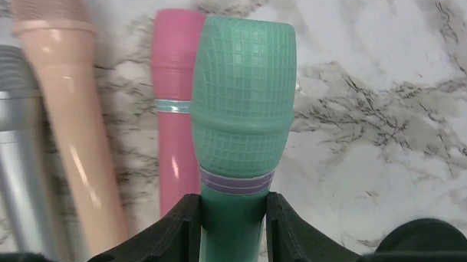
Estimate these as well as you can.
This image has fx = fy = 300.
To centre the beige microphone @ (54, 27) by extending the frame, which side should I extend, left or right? left
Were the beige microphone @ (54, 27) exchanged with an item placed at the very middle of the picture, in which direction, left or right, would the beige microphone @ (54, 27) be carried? right
